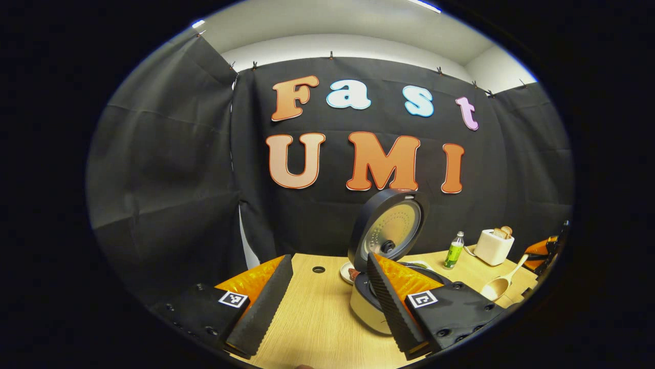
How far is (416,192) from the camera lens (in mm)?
336

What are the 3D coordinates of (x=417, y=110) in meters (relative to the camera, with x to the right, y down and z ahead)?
(0.493, -0.470, 0.708)

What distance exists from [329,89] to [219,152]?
0.718 meters

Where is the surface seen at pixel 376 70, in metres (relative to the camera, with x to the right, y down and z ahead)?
(0.294, -0.786, 0.714)

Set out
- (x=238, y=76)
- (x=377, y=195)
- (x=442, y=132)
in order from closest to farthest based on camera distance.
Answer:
(x=377, y=195)
(x=442, y=132)
(x=238, y=76)

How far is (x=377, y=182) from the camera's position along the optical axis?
0.759 meters

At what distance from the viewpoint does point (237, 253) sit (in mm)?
812

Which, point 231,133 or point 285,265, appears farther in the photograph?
point 231,133

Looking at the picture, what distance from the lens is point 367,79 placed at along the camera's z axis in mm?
725

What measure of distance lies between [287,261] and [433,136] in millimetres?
919

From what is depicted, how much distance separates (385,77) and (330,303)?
123.5 cm

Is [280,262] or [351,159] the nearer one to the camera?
[280,262]

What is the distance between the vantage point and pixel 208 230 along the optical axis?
0.606 meters

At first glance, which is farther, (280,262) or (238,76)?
(238,76)

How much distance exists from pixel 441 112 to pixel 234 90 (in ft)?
4.330

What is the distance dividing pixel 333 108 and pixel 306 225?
71.9 centimetres

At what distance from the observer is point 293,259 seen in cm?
72.7

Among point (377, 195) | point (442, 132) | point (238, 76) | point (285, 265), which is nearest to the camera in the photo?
point (285, 265)

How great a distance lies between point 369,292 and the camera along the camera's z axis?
0.948 ft

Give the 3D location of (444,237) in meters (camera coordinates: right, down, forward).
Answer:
(0.698, 0.344, 0.749)

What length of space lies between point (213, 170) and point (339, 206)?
26.99 inches

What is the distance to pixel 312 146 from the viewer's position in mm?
783

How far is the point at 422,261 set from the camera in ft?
2.081
